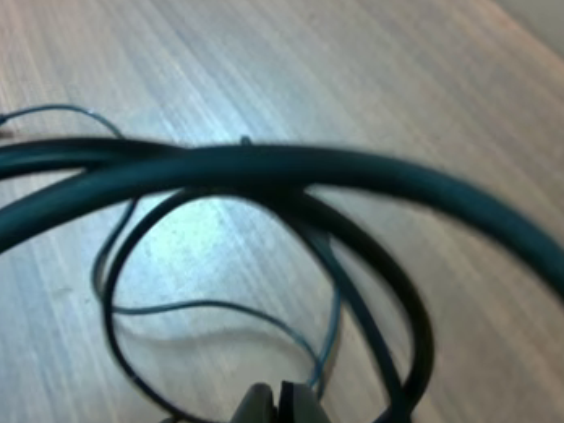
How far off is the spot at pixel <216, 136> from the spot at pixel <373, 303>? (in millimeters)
150 mm

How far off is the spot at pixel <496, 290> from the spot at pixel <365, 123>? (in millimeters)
136 mm

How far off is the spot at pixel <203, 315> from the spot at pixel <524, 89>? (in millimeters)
269 mm

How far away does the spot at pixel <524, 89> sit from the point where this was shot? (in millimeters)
367 mm

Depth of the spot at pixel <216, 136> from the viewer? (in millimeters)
349 mm

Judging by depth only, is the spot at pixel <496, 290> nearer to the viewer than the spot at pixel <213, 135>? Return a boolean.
true

